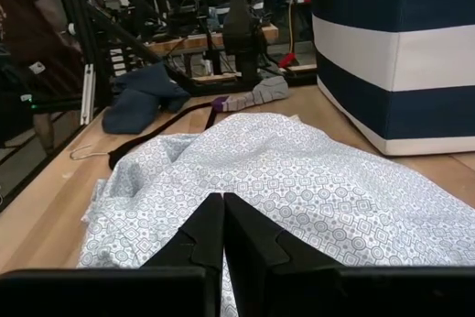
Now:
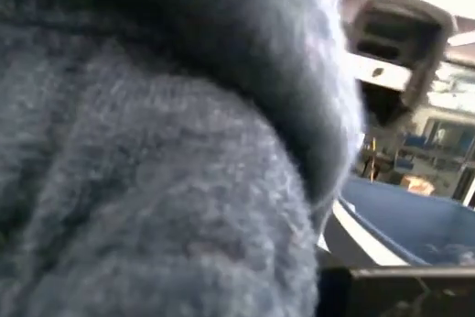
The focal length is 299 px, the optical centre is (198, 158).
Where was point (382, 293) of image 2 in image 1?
on the gripper
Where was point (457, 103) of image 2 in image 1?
out of view
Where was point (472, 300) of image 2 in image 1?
on the gripper
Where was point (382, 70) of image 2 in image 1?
out of view
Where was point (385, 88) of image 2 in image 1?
out of view
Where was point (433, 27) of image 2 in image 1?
out of view
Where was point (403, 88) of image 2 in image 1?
out of view
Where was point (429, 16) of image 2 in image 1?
out of view
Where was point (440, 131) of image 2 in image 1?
out of view
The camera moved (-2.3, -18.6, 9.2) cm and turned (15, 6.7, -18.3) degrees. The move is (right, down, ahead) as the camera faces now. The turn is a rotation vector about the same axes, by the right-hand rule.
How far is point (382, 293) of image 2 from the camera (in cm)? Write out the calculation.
Same point in image 1: it moves with the camera, so can't triangulate
Depth ≈ 3.5 cm
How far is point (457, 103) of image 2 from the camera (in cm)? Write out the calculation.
Same point in image 1: out of view, so can't triangulate
Depth ≈ 411.3 cm
